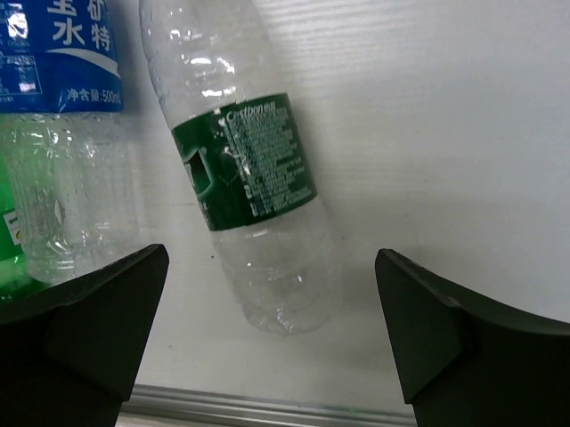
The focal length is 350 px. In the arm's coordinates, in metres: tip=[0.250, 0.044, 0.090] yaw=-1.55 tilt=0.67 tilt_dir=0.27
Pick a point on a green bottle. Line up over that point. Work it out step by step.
Green bottle: at (16, 284)
Where the gripper would land: (283, 239)
Offset right in the picture ≈ -0.206 m
Offset up in the picture ≈ -0.057 m
Picture right, in the arm's axes = (cos(yaw), sin(yaw)) = (cos(-1.55), sin(-1.55)) = (0.021, -1.000)
Picture up, in the arm's axes = (-sin(yaw), cos(yaw)) = (1.000, 0.021)
Move = offset right * picture right + offset up * picture up = -0.206 * (0.021, -1.000) + (-0.057) * (1.000, 0.021) = (-0.061, 0.205) m
Goal = tip + move = (0.250, 0.044) + (-0.061, 0.205) = (0.189, 0.249) m
Length of the move = sqrt((-0.061)^2 + 0.205^2) = 0.214 m
Already lined up (within 0.02 m)? 0.214 >= 0.02, so no
